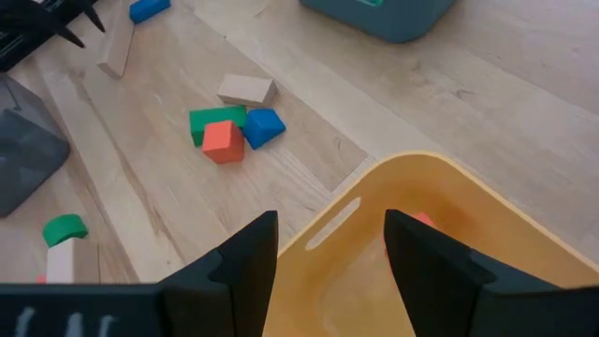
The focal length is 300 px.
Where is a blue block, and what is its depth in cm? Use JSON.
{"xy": [263, 127], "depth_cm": 29.1}
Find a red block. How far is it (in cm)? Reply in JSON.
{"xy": [223, 144], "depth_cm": 28.3}
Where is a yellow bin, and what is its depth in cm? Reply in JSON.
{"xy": [335, 300], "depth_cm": 22.9}
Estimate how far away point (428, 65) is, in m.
0.290
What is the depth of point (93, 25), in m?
0.491
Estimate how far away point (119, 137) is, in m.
0.368
